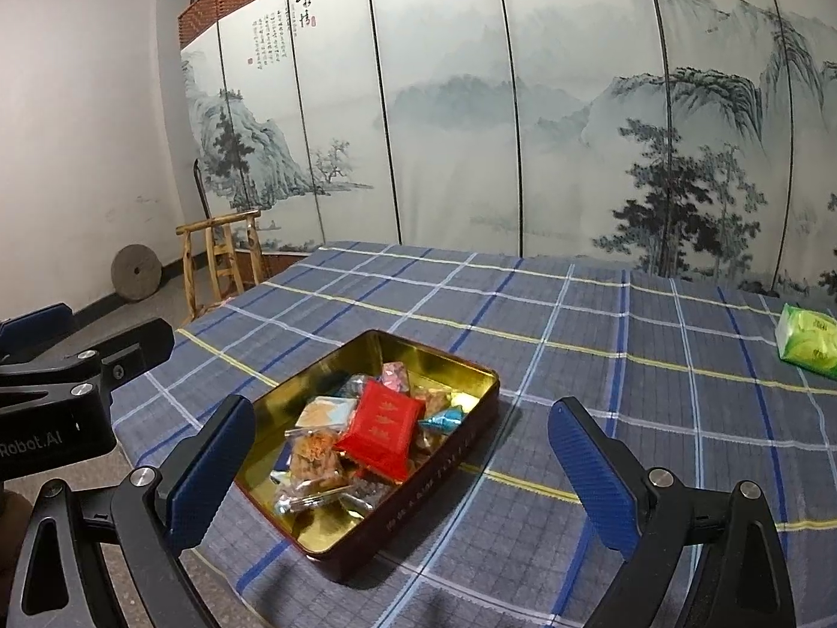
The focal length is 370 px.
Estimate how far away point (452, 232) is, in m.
1.351
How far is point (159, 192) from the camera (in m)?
2.652
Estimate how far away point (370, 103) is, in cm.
129.5
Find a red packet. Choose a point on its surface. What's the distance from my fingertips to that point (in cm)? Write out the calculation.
Where the fingertips would meet: pixel (403, 395), depth ≈ 12.9 cm
Red packet: pixel (376, 437), depth ≈ 27.5 cm
Ahead = object depth - fingertip depth = 27.5 - 12.9 = 14.6 cm
Right of the fingertips ≈ -1.9 cm
Down from the fingertips ≈ 7.6 cm
Straight-line distance = sqrt(ahead^2 + right^2 + down^2) = sqrt(14.6^2 + (-1.9)^2 + 7.6^2) = 16.6 cm
